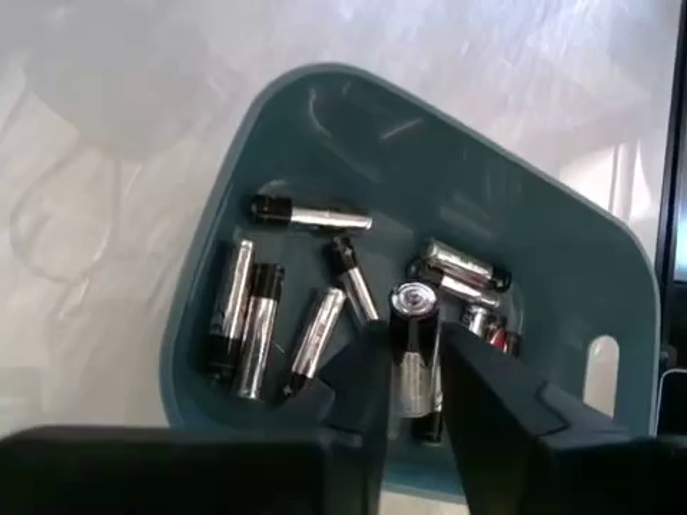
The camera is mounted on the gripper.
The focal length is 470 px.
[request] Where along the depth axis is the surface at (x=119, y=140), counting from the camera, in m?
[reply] 0.150 m
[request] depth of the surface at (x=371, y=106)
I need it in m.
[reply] 0.128 m
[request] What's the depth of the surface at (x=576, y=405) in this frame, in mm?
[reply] 65 mm
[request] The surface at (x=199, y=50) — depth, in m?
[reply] 0.166 m
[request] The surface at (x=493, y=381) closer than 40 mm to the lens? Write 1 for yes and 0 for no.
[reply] 0
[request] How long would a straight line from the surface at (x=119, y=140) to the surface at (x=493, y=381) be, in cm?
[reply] 13.6 cm
